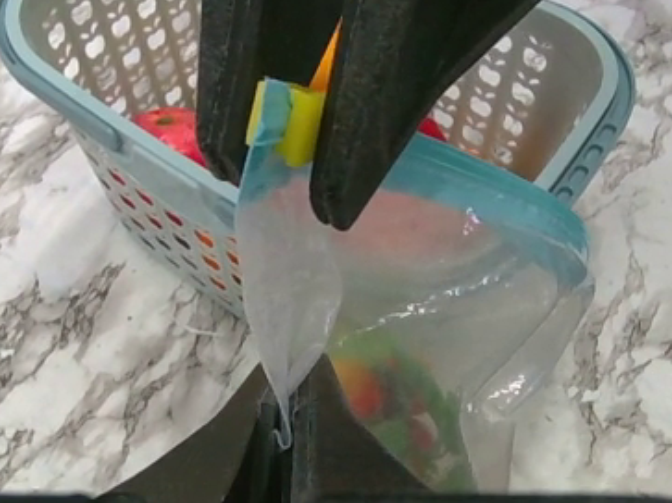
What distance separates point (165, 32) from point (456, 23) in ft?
1.275

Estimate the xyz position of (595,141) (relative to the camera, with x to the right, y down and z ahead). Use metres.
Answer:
(0.113, -0.048, 0.318)

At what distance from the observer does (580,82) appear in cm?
36.4

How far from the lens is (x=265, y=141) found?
99 mm

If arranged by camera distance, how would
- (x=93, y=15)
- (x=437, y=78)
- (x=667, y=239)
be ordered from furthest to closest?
(x=667, y=239)
(x=93, y=15)
(x=437, y=78)

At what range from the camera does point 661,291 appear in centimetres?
47.8

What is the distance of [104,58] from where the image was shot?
0.431m

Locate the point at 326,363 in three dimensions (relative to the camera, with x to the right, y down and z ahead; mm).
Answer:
(-2, 21, 135)

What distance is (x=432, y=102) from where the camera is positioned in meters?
0.116

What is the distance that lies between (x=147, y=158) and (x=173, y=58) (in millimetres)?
188

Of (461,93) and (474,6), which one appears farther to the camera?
(461,93)

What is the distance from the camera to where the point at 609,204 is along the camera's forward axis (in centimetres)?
51.9

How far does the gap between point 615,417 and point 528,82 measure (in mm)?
202

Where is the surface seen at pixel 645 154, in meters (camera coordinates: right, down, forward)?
(0.231, -0.072, 0.546)

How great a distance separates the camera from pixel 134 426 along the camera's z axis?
0.417 meters

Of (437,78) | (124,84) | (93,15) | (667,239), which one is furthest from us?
(667,239)

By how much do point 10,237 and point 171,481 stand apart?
458mm

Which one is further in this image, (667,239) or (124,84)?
(667,239)

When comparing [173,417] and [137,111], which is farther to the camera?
[137,111]

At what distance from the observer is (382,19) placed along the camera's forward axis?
91mm

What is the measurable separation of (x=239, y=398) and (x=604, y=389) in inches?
14.73

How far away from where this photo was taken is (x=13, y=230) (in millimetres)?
494

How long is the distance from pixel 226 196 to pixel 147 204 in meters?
0.113
